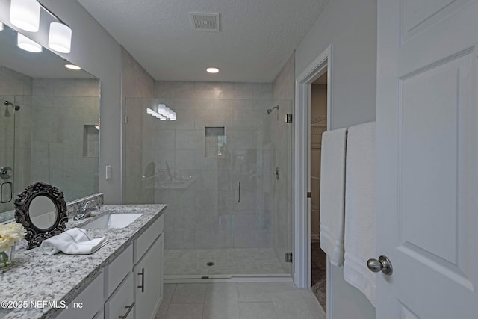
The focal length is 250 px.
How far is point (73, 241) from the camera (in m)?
1.179
